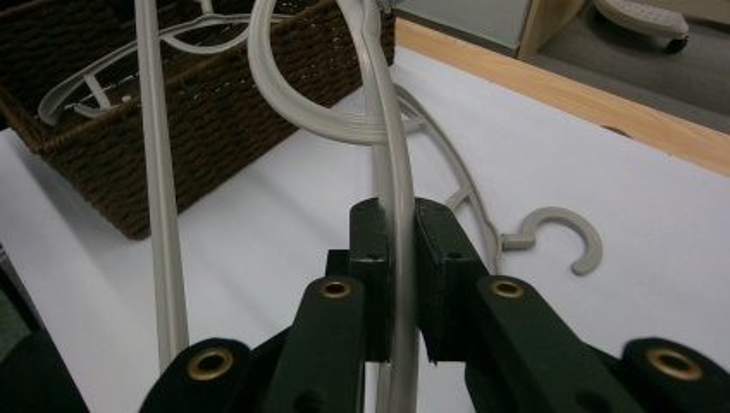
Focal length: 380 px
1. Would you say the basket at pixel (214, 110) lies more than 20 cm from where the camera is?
Yes.
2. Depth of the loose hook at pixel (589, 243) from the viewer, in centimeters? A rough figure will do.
31
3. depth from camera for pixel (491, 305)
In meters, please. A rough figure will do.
0.07
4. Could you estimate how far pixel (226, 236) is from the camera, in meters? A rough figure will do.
0.34
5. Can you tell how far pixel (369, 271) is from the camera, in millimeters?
77
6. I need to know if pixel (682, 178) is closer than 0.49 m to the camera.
Yes.
